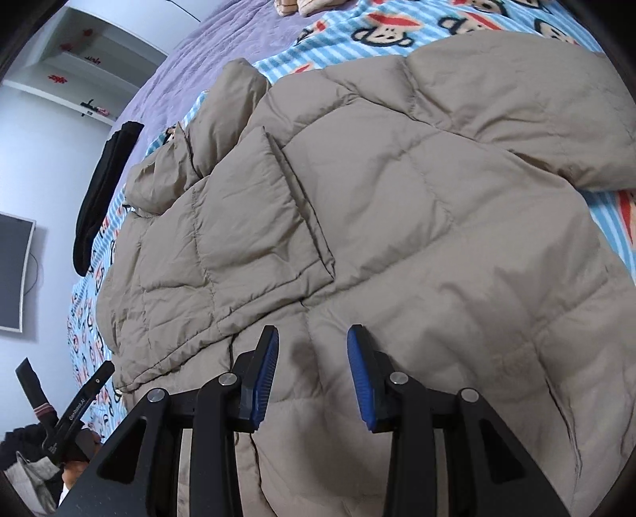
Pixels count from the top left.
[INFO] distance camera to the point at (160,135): 32 cm
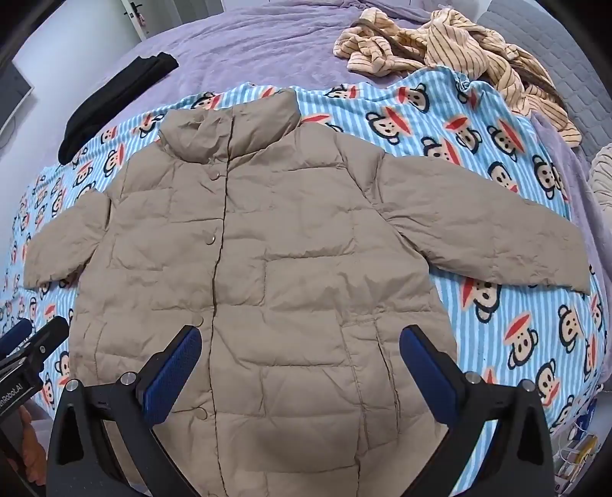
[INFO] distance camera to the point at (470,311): 24 cm
